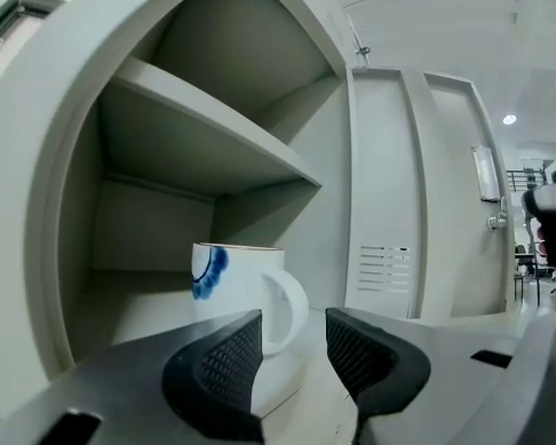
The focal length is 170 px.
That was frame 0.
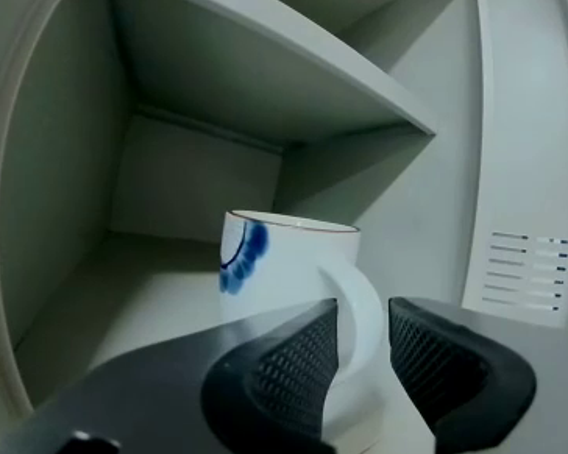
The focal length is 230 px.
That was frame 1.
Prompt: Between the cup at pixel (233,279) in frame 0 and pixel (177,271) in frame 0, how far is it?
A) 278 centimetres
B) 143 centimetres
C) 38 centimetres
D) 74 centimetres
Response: C

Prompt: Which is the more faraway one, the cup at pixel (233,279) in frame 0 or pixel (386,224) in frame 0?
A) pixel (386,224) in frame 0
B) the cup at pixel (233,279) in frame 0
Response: A

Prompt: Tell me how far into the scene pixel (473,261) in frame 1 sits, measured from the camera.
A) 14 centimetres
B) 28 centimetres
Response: A

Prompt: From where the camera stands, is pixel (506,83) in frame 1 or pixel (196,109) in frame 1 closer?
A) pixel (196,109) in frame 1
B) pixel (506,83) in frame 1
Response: B

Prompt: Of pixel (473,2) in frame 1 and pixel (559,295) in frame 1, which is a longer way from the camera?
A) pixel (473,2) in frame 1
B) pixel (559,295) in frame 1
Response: A

